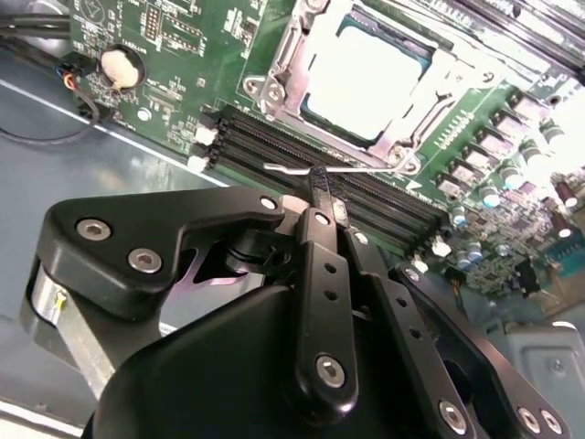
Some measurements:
Give me the depth of the dark metal-framed socket near x=274, y=69. (Unit: inches) Tell me briefly.
=> About 6.7 in from the camera.
How far from the camera would you say the green motherboard near x=164, y=45 is, in inches? Tell me briefly.
=> Somewhere near 7.1 in.
Is the cpu near x=366, y=72 nearer than 14 in to the camera or not?
=> Yep.
Along the viewing direction, how far away is the point at x=557, y=382, in inches? Tell me briefly.
=> Roughly 6.8 in.
